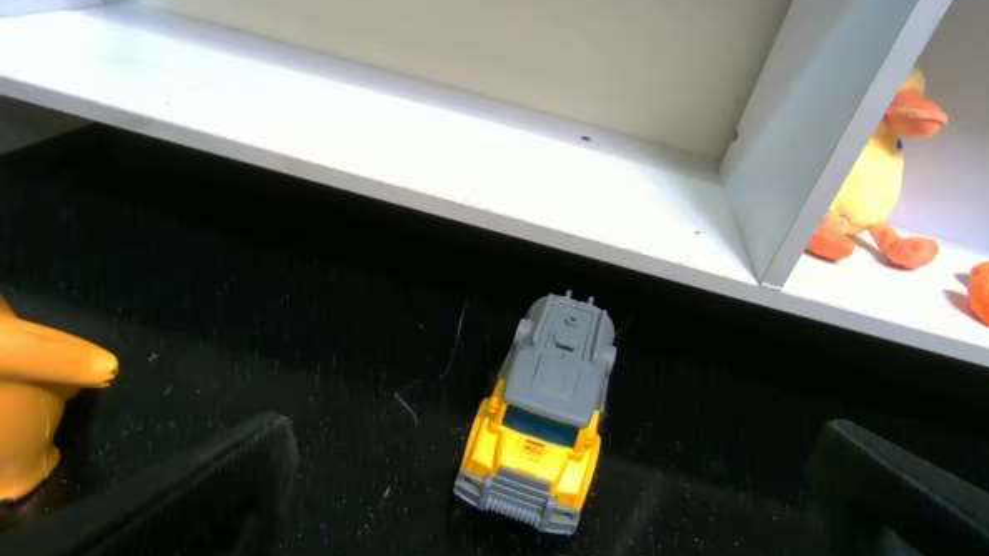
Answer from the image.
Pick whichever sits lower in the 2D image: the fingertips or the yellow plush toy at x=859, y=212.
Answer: the fingertips
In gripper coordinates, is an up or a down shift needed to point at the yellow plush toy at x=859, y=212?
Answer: down
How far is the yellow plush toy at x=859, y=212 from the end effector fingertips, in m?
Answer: 0.331 metres
